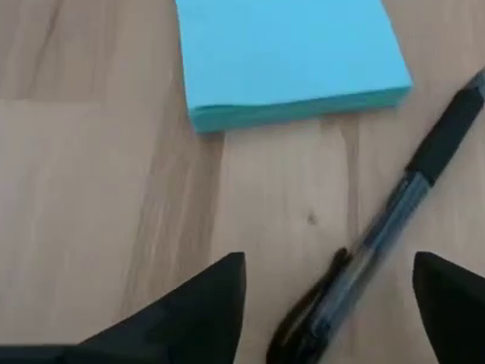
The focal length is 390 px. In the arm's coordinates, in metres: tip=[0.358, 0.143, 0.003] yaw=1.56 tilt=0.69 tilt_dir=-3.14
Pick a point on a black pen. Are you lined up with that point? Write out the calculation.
Black pen: at (391, 211)
Going straight down, the gripper lands at: (325, 273)
Offset right in the image ≈ 0.022 m
Offset up in the image ≈ 0.020 m
Image right, in the arm's axes = (cos(yaw), sin(yaw)) = (cos(1.56), sin(1.56)) = (0.011, 1.000)
Image up, in the arm's axes = (-sin(yaw), cos(yaw)) = (-1.000, 0.011)
Move = offset right × image right + offset up × image up = 0.022 × (0.011, 1.000) + 0.020 × (-1.000, 0.011) = (-0.020, 0.022) m
Goal = tip + move = (0.358, 0.143) + (-0.020, 0.022) = (0.338, 0.165) m
Distance to move = √((-0.020)² + 0.022²) = 0.030 m
Lined up (within 0.02 m)? 0.030 ≥ 0.02, so no
